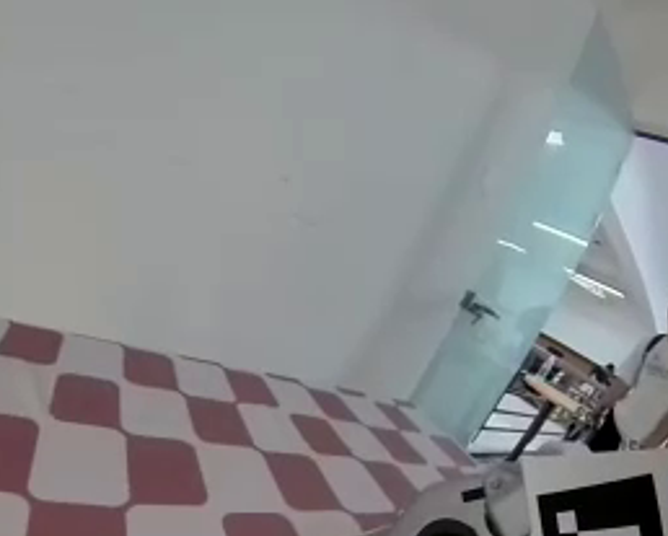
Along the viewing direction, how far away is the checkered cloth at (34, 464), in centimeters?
21.1 cm.
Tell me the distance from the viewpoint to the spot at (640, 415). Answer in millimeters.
1556 mm.
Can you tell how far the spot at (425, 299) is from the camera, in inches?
60.4 in.
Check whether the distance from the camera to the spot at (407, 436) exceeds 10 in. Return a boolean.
True
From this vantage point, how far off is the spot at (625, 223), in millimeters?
2672 mm.
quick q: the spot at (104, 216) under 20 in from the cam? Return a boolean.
False
